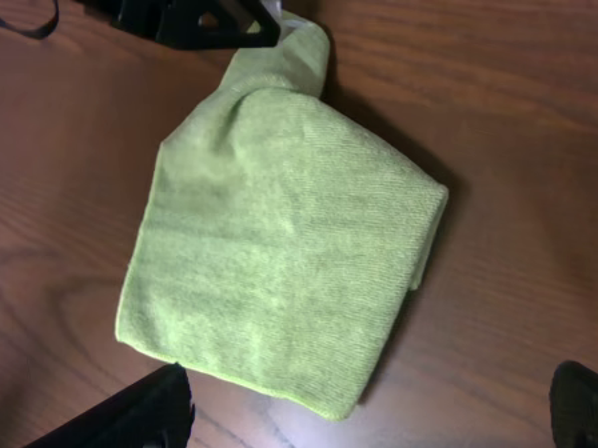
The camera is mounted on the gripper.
| gripper approach offset of the cloth seen at x=295, y=211 | 19.5 cm. |
| left/right shift for the cloth seen at x=295, y=211 | Left: 4.7 cm. |
